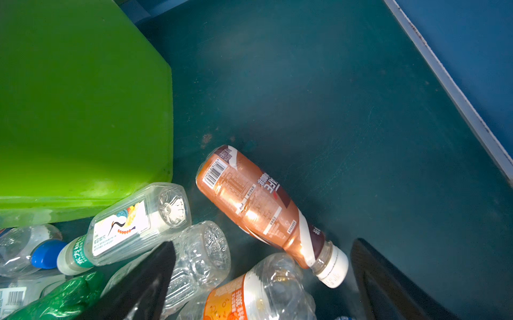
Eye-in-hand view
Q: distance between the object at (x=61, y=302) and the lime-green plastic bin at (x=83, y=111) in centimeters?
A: I get 19.7 centimeters.
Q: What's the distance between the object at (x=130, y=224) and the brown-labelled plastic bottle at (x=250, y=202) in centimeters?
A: Roughly 12.8 centimeters.
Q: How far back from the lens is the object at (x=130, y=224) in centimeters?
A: Approximately 18.5 centimeters.
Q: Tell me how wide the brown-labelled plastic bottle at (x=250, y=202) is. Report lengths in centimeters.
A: I'd put it at 4.8 centimeters.
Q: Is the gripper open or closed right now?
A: Open
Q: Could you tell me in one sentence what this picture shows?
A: A gripper's two dark fingers reach toward a group of plastic bottles, one of them brown with a white cap, lying on a dark teal surface beside a bright green object.
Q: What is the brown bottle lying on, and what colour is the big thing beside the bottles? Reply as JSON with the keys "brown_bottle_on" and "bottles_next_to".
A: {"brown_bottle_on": "dark teal surface", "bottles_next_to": "large green object"}
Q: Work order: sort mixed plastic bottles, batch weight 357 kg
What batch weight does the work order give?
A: 357 kg
